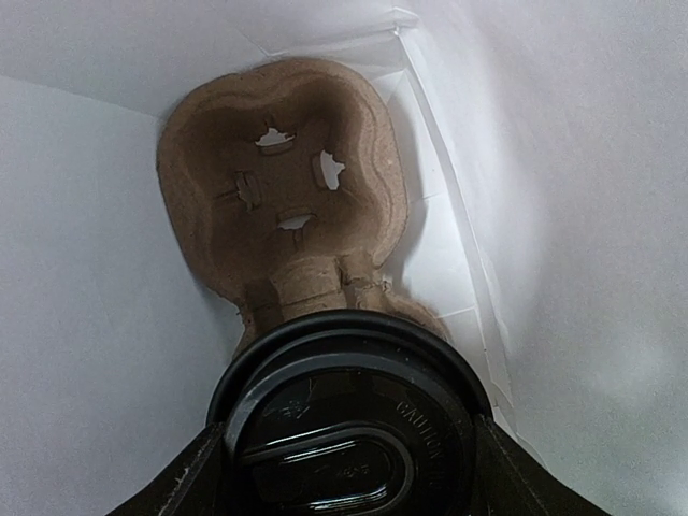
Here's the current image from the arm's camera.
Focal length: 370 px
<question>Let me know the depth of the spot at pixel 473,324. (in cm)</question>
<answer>19.9 cm</answer>
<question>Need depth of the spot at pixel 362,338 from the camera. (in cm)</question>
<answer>8.5 cm</answer>
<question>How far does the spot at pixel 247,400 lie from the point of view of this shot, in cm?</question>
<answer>7.8 cm</answer>
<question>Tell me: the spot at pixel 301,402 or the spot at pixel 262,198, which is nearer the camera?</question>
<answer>the spot at pixel 301,402</answer>
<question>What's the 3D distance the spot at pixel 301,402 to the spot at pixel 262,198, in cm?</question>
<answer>13.1 cm</answer>
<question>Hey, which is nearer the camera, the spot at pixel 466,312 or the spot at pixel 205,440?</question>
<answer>the spot at pixel 205,440</answer>
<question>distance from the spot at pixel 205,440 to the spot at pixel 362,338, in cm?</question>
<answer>4.5 cm</answer>
